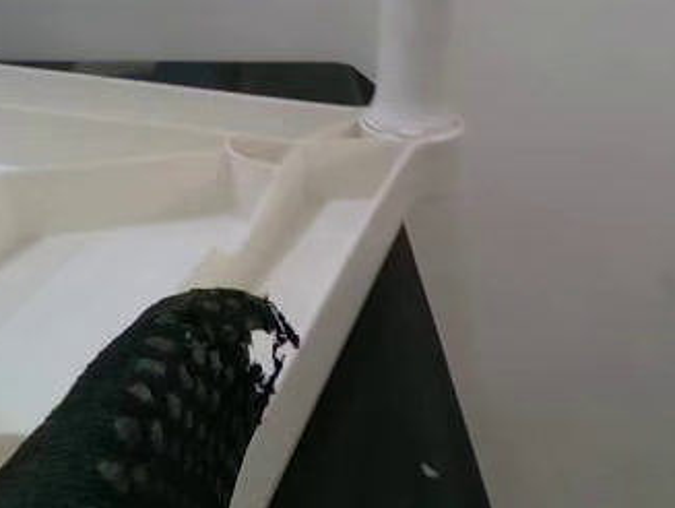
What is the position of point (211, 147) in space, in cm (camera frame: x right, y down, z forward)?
(-5.3, -4.5, 36.7)

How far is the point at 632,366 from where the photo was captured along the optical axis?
805 millimetres

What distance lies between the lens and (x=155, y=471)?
0.072 m

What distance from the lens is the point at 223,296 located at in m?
0.095

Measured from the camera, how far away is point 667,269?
758mm

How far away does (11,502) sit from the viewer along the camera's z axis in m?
0.065

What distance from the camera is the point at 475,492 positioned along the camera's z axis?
0.262 metres

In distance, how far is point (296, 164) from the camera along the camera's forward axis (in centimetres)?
34.8

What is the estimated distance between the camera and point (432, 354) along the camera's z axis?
1.022 ft

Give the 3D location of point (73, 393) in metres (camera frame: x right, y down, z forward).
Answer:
(-0.024, 0.013, 0.079)

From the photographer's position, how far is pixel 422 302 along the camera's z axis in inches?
13.15

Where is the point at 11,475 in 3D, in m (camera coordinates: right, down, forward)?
(-0.026, 0.018, 0.069)
